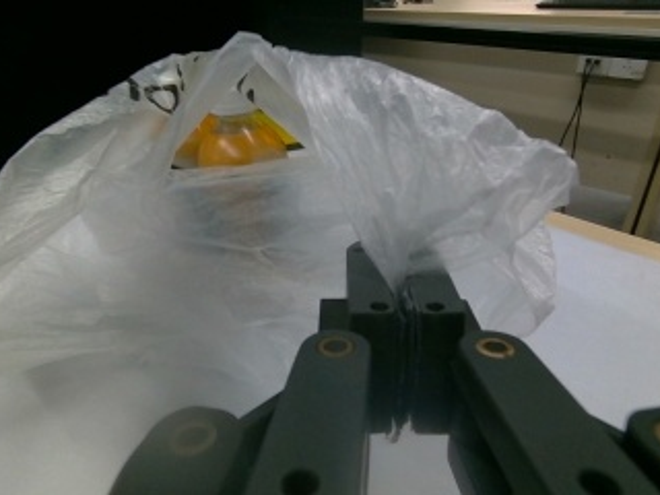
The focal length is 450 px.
How far does the camera sit from the surface at x=456, y=205?
Answer:
Roughly 0.109 m from the viewpoint.
More than 0.5 m between the camera and the surface at x=582, y=361?
Answer:
no
Which is at a greater distance from the camera, the surface at x=458, y=168 or the surface at x=361, y=320?
Answer:
It would be the surface at x=458, y=168.
